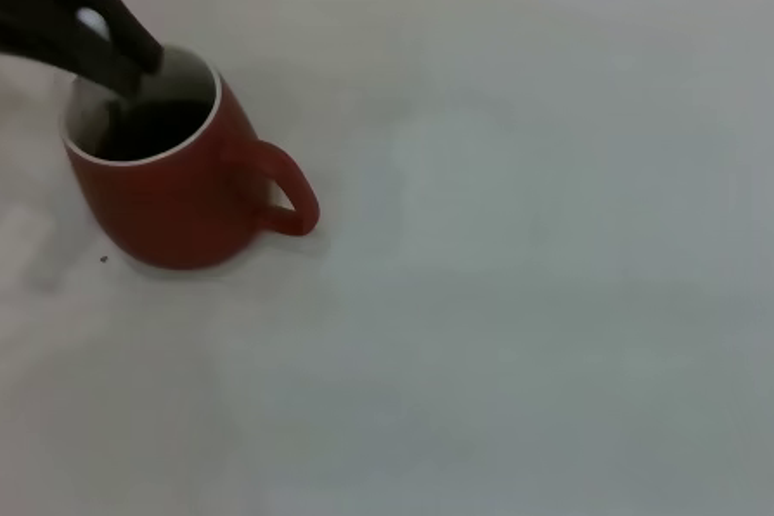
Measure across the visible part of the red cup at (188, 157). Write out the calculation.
Real span ~ 9.1 cm
Edge pixels: (85, 195), (255, 134)
Span in pixels = sqrt((255 - 85)**2 + (195 - 134)**2) = 181 px
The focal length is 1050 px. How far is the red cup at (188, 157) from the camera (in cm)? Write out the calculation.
Depth = focal length * real span / span in pixels = 1050 * 9.1 / 181 = 52.8 cm
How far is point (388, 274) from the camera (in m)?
0.575
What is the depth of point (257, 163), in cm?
52.8
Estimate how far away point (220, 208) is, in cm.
54.7
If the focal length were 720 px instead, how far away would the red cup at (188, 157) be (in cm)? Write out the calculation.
Depth = focal length * real span / span in pixels = 720 * 9.1 / 181 = 36.2 cm
